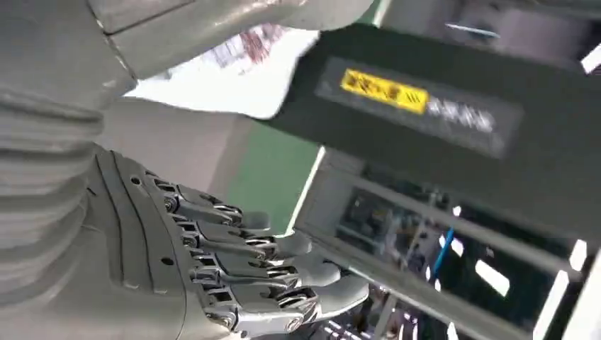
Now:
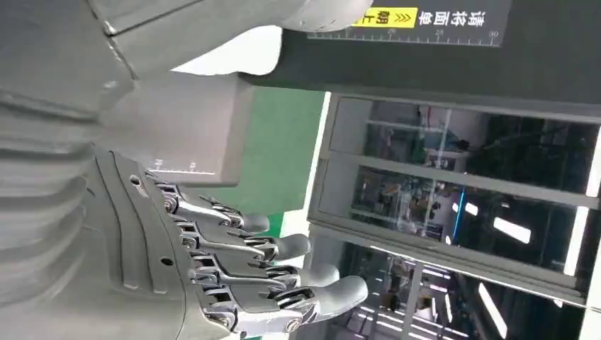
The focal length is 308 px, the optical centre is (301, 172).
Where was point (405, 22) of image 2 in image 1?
[413, 103]
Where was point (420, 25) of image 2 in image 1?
[429, 113]
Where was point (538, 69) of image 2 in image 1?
[531, 192]
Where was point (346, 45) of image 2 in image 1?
[353, 113]
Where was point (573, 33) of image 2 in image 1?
[572, 166]
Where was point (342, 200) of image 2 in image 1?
[331, 215]
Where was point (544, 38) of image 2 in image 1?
[544, 162]
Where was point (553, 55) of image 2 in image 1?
[549, 182]
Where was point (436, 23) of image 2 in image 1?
[445, 116]
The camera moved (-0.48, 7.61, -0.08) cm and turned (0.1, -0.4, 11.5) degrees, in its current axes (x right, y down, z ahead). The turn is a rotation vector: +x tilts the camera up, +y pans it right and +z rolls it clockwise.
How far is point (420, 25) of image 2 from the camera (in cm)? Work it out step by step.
In image 1: (429, 113)
Lens distortion: small
Without the rotation = (429, 113) rotated by (-0.1, 0.4, -11.5) degrees = (417, 89)
Disparity in y = 89 - 25 = 64 px
Pixels from centre = 89 - 172 = -83 px
Depth = (focal length * move down - pixels from centre * move ahead) / disparity = (308 * 7.61 - (-83) * (-0.08)) / 64 = (2343.88 - 6.64) / 64 = 2337.24 / 64 = 36.5 cm
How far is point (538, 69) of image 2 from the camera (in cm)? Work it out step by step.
In image 1: (531, 192)
Lens distortion: small
Without the rotation = (531, 192) rotated by (-0.1, 0.4, -11.5) degrees = (534, 146)
Disparity in y = 146 - 69 = 77 px
Pixels from centre = 146 - 172 = -26 px
Depth = (focal length * move down - pixels from centre * move ahead) / disparity = (308 * 7.61 - (-26) * (-0.08)) / 77 = (2343.88 - 2.08) / 77 = 2341.8 / 77 = 30.4 cm
